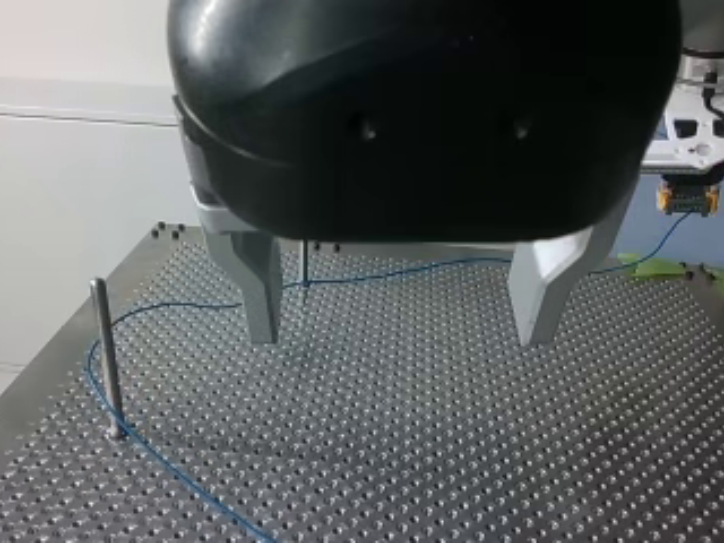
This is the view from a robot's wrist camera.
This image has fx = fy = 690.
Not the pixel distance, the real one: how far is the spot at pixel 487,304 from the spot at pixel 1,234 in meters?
It's about 1.233 meters.
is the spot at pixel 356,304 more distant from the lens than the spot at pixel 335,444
yes
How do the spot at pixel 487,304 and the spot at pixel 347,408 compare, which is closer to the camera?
The spot at pixel 347,408, I think.
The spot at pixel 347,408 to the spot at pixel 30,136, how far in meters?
Close to 1.138 meters.
